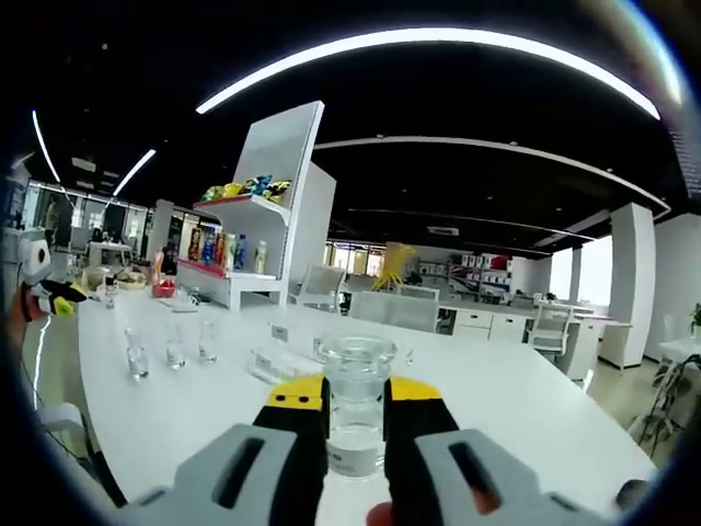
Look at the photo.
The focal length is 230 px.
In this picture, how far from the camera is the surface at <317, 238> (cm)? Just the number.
371.3
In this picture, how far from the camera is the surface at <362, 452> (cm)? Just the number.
9.2
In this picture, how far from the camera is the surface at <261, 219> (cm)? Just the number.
124.6
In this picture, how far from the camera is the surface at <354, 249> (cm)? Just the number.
533.1
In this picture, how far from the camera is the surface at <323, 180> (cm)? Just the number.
369.5
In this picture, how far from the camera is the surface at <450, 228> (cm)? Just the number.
512.6
